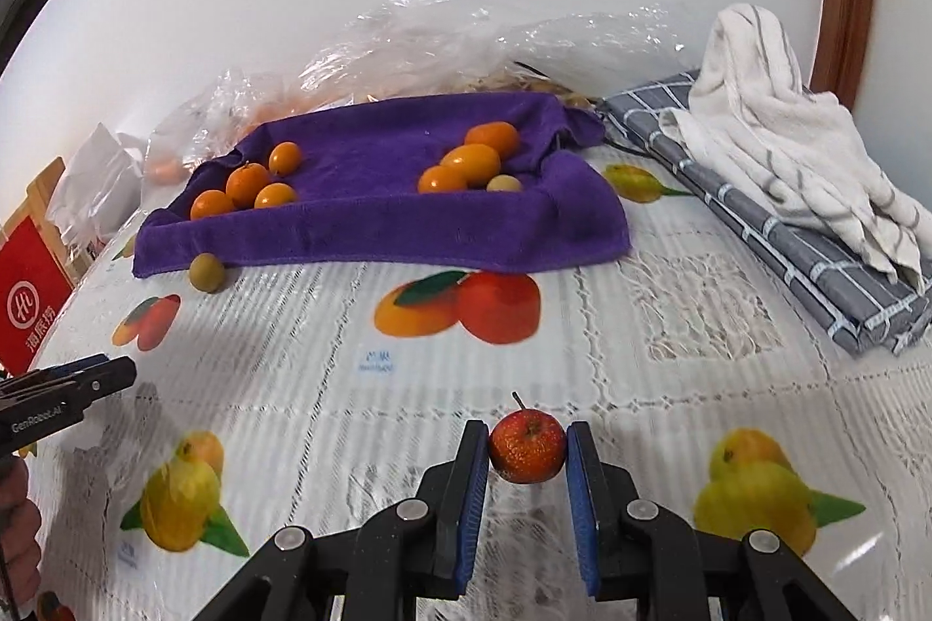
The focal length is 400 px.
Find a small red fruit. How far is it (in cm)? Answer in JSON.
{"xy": [527, 442], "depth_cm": 10.9}
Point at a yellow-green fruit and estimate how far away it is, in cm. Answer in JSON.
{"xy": [760, 496], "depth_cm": 12.9}
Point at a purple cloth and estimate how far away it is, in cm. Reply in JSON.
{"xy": [360, 209], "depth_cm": 20.4}
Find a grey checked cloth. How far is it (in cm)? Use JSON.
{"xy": [862, 312], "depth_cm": 15.6}
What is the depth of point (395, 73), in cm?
36.0
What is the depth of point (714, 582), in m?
0.063
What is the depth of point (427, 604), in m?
0.106
